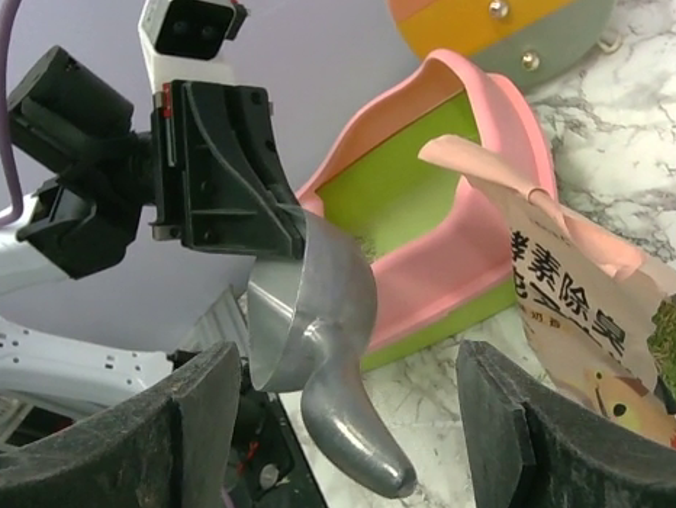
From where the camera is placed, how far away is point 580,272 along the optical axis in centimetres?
27.8

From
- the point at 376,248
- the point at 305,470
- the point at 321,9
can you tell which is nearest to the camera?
the point at 305,470

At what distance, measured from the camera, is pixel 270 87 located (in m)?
0.83

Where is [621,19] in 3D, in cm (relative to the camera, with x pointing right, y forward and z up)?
(33.6, 66.2, 27.8)

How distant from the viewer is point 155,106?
1.134 ft

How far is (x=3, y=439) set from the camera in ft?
8.50

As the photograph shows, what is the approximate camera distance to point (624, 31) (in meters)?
0.65

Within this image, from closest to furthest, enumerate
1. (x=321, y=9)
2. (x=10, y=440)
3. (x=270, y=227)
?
1. (x=270, y=227)
2. (x=321, y=9)
3. (x=10, y=440)

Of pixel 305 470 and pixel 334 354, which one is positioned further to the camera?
pixel 305 470

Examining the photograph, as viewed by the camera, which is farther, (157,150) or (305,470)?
(305,470)

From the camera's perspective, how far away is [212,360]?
4.95 inches

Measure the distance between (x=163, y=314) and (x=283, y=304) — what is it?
0.71 m

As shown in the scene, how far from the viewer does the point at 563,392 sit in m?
0.39

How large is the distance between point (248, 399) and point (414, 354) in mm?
231

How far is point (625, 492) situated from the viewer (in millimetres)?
51

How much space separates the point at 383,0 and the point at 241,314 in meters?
0.51

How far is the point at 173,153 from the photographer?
348 millimetres

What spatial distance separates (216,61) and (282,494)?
19.10 inches

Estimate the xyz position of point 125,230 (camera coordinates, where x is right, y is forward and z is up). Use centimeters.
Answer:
(-16.2, 44.9, 1.8)

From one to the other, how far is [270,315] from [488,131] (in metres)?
0.29

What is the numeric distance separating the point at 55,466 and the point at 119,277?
880 millimetres

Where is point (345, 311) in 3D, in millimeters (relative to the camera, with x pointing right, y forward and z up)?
(3, 227, -23)

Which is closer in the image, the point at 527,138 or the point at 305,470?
the point at 527,138
